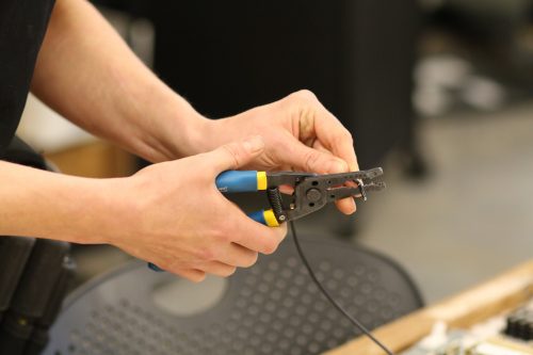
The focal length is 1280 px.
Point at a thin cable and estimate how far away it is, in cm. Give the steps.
Position in the image: (330, 297)
Edges: (289, 221), (387, 354)
Size in pixels = √((387 - 289)² + (354 - 221)²) = 165 px
Real size ≈ 12.2 cm
Depth = focal length · real size / size in pixels = 1280 · 12.2 / 165 = 94.6 cm
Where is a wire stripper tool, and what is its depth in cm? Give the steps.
Position in the image: (302, 193)
Edges: (150, 263), (383, 182)
Size in pixels = √((383 - 150)² + (263 - 182)²) = 247 px
Real size ≈ 16.4 cm
Depth = focal length · real size / size in pixels = 1280 · 16.4 / 247 = 85.0 cm
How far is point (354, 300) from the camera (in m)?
1.054
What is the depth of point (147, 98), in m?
0.995
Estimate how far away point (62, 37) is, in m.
1.014
